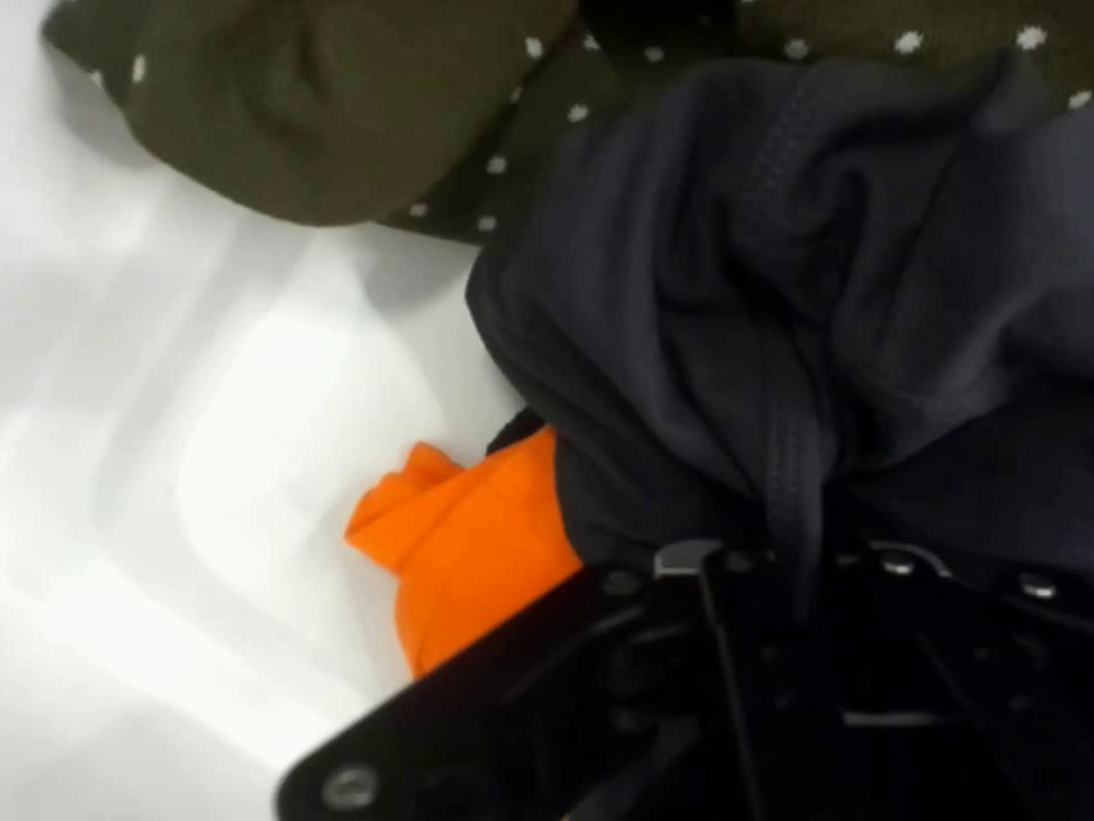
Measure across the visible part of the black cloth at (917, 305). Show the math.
Physical span ≈ 6.8 cm
Edges: (893, 535), (942, 74)
Span in the image = √((942 - 893)² + (535 - 74)²) = 464 px
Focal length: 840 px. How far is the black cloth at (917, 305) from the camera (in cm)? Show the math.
Distance = focal length × physical span / span in the image = 840 × 6.8 / 464 = 12.3 cm
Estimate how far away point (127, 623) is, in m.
0.218
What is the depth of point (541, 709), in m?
0.098
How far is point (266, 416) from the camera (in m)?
0.211
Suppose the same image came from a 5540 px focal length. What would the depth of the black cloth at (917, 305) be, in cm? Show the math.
Distance = focal length × physical span / span in the image = 5540 × 6.8 / 464 = 81.2 cm
